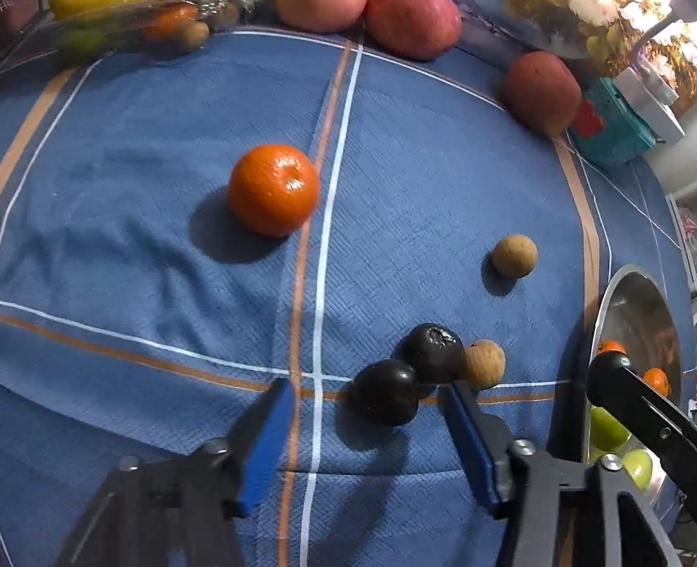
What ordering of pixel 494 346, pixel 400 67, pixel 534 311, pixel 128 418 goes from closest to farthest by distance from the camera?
pixel 128 418 → pixel 494 346 → pixel 534 311 → pixel 400 67

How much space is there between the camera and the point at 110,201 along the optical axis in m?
0.119

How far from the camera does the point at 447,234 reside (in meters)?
0.163

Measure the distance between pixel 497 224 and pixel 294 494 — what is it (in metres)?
0.181

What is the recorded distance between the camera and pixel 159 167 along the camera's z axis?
5.14 inches

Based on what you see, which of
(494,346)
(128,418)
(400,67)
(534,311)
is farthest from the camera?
(400,67)

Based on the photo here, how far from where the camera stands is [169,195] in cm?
12.9

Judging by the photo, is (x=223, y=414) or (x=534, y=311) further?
(x=534, y=311)

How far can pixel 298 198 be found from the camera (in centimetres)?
11.9

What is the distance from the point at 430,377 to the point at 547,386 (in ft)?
0.290

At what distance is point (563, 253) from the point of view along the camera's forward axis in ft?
0.608

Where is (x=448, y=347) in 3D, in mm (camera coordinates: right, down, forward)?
(42, 27, 128)

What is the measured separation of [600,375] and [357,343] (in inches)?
4.34

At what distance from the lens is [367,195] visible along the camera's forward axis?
156 mm

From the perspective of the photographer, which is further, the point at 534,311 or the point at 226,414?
the point at 534,311

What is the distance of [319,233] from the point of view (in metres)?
0.145

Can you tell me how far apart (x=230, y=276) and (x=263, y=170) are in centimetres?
4.6

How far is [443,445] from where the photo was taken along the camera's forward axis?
0.132 m

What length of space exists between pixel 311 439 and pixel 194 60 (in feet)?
0.764

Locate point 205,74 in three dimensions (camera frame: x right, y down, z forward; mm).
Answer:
(-91, -131, 152)

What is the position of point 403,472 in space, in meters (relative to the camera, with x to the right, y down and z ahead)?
(0.024, 0.086, 0.124)

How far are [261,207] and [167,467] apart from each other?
0.308 ft

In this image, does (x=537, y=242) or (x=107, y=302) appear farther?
(x=537, y=242)
